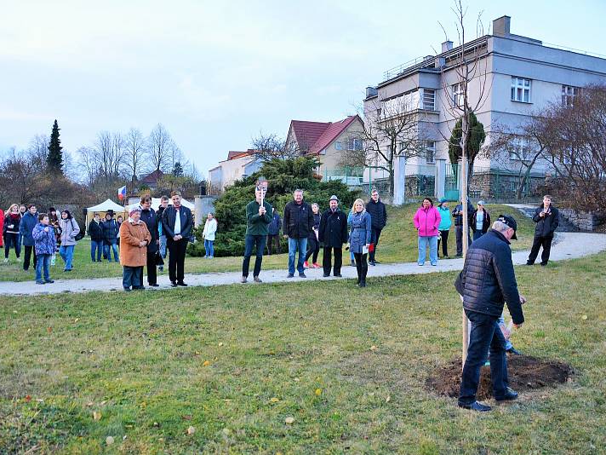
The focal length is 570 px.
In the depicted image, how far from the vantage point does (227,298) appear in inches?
406

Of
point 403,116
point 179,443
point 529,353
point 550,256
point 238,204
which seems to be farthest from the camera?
point 403,116

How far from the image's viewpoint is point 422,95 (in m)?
40.5

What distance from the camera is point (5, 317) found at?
8.66 meters

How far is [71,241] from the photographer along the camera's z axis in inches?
629

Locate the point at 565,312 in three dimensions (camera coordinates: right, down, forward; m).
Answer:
(4.07, 1.31, 8.87)

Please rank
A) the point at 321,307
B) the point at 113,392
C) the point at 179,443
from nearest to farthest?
the point at 179,443
the point at 113,392
the point at 321,307

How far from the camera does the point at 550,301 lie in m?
9.68

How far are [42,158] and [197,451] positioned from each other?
63319 millimetres

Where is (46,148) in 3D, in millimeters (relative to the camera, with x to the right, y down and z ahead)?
(-34202, -10493, 75799)

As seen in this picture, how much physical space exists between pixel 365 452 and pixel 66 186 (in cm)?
4966

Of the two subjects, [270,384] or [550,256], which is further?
[550,256]

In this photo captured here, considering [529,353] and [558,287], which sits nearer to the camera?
[529,353]

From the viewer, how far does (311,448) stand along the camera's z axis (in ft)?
14.3

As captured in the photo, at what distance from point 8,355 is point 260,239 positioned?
640 centimetres

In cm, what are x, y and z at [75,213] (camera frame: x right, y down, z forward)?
(-1963, -121, 4904)

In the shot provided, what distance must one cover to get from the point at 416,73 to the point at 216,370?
37458 millimetres

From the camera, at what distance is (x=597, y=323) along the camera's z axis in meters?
8.12

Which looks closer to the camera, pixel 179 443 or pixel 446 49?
pixel 179 443

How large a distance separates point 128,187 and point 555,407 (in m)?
72.7

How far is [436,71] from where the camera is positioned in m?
39.9

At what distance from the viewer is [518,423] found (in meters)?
4.83

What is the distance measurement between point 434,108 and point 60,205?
104ft
